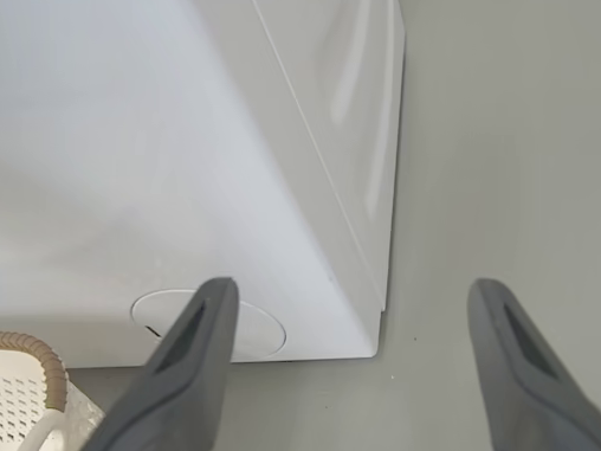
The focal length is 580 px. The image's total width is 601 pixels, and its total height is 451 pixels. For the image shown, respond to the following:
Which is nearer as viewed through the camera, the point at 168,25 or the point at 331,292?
the point at 168,25

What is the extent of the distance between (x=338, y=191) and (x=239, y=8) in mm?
135

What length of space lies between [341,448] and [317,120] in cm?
22.4

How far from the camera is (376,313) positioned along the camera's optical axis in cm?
40.6

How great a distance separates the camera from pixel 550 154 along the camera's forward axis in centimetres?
47.8

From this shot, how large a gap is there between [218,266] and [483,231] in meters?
0.230

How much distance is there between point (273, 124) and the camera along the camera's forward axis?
26.4cm

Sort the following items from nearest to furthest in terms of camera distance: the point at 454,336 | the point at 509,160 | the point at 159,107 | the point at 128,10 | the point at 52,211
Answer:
the point at 128,10 < the point at 159,107 < the point at 52,211 < the point at 454,336 < the point at 509,160

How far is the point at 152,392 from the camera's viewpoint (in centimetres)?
8.1

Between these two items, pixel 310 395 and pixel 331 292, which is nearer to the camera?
pixel 331 292

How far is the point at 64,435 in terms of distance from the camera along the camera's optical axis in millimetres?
332

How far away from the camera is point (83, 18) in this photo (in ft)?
0.699

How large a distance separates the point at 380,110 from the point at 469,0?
26.6 cm

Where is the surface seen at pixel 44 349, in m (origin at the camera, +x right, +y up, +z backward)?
(-0.155, -0.076, -0.368)

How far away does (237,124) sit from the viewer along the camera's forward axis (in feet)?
0.802

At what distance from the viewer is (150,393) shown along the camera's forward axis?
8.1 cm

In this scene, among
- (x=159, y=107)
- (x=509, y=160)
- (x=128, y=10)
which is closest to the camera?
(x=128, y=10)

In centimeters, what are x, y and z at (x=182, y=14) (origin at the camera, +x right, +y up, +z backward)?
(-4.1, 7.5, -20.7)

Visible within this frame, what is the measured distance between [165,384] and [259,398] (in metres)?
0.379

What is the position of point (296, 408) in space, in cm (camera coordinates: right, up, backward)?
(-0.2, -13.3, -43.0)

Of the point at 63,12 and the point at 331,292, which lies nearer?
the point at 63,12

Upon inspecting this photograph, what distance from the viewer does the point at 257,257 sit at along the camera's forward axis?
12.60 inches

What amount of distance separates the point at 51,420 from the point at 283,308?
0.459 feet
